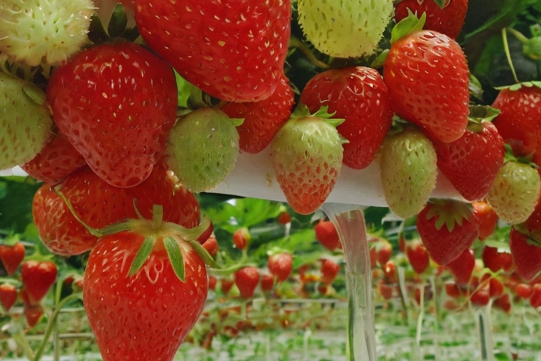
Give me the range from the camera to pixel 222,21. Tell me briefly.
Depth: 22.5 cm.
Is pixel 493,78 nearer to the camera than pixel 326,16, or the other way round? Tell me briefly.
That's pixel 326,16.
Find the distance between pixel 222,21 and the background red strawberry at 447,229. Tell me briefly.
About 22.4 cm.
What distance is the background red strawberry at 447,229 from the camera at? Tell me briefly.
Estimated at 40.9 cm.
